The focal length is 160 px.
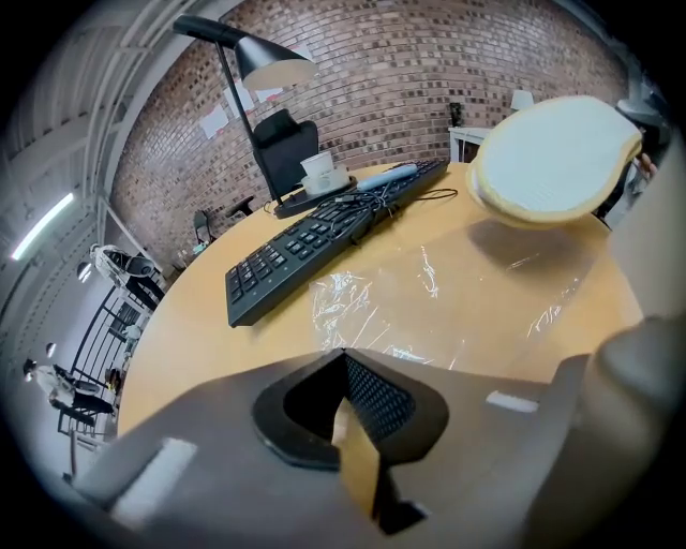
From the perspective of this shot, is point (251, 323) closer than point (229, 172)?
Yes

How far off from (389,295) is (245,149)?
1.77m

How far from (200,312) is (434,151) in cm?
168.9

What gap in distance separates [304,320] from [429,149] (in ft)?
5.17

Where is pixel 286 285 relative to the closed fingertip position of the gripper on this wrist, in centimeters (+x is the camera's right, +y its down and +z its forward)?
(-6.2, -4.0, 4.6)

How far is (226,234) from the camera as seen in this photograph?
1.493 feet

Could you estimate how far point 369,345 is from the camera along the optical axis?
113 millimetres

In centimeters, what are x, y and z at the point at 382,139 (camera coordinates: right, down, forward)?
(32.6, -104.8, 105.0)

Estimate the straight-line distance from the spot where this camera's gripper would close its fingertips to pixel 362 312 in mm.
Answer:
33

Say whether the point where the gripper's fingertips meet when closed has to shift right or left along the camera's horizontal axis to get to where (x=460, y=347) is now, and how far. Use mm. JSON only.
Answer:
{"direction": "right", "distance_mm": 75}

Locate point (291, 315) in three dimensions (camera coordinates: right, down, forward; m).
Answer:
(-0.050, 0.044, 0.156)

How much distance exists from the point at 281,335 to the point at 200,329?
0.515ft

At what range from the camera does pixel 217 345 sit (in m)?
0.16

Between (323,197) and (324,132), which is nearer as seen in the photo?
(323,197)

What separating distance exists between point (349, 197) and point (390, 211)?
0.06 m

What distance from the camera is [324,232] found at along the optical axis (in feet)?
0.62

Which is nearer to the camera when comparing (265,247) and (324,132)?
(265,247)

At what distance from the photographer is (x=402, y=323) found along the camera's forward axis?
4.61 inches

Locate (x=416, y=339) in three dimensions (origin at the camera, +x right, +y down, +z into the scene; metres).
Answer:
(0.054, 0.049, 0.106)

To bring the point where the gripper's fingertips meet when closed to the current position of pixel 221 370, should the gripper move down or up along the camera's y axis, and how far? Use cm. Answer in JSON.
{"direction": "down", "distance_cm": 5.2}

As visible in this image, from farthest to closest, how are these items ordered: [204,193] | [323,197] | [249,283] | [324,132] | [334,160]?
[204,193] > [334,160] > [324,132] > [323,197] > [249,283]

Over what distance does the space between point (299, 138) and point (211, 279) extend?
1.02m

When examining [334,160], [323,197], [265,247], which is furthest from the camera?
[334,160]

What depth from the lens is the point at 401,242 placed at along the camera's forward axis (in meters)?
0.18

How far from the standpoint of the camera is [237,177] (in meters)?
1.34

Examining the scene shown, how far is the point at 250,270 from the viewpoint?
0.622 feet

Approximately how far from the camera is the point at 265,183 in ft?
4.58
